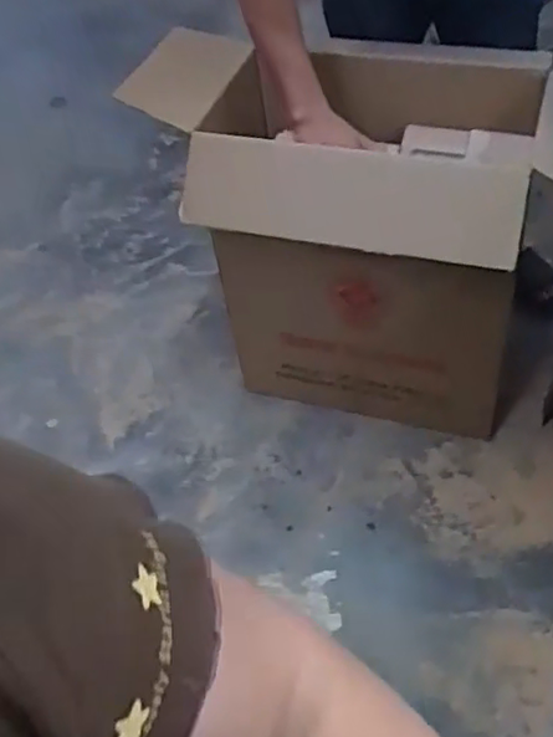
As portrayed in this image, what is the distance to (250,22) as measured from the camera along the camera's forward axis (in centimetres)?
93.6

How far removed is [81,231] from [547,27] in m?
1.844

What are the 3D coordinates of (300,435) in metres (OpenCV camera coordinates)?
(0.043, 0.121, 1.364)

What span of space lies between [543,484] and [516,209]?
1.792 feet

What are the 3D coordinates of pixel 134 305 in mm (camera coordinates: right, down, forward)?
(-317, -143, 1687)

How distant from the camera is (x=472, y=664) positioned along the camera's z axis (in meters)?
1.081

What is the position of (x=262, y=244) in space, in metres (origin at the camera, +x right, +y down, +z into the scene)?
(-0.019, -0.173, 1.028)

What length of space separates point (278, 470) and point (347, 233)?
516 mm

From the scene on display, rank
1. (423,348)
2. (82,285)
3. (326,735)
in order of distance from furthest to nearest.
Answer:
(82,285) > (423,348) > (326,735)

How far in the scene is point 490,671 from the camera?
1.069 metres

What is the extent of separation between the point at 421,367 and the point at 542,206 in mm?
716

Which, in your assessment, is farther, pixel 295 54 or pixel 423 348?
pixel 423 348

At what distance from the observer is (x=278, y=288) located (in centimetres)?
112.9

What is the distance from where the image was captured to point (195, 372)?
1.575m

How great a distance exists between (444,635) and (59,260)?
1200mm

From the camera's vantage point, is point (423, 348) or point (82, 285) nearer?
point (423, 348)

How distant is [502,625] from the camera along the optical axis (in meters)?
1.112

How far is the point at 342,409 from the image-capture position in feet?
4.506

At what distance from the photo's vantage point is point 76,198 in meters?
1.855

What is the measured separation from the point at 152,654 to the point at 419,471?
43.33 inches

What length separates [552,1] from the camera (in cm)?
245.5

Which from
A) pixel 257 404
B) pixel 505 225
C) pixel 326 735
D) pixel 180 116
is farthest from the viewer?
pixel 257 404
